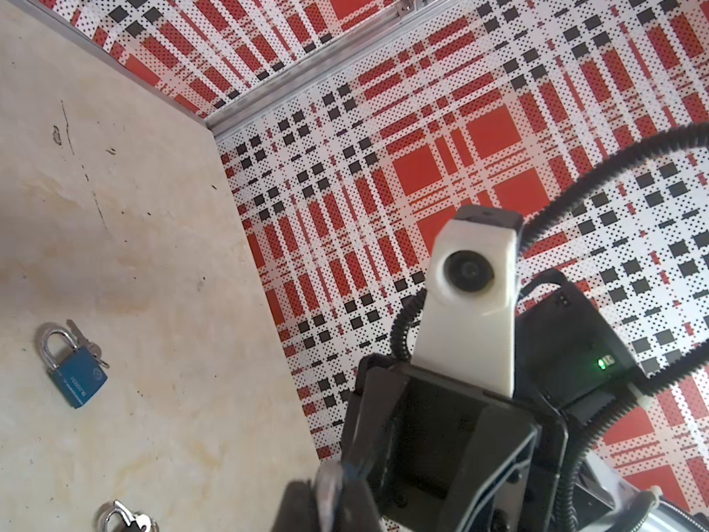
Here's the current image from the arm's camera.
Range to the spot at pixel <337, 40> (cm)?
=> 78.8 centimeters
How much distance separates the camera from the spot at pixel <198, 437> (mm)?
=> 460 millimeters
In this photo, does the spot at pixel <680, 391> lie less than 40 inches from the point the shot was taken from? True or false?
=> true
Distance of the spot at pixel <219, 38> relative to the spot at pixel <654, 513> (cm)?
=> 76.8 centimeters
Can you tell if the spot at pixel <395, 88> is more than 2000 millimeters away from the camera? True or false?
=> false
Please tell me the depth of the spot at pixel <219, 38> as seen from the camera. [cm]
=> 67.7 centimeters
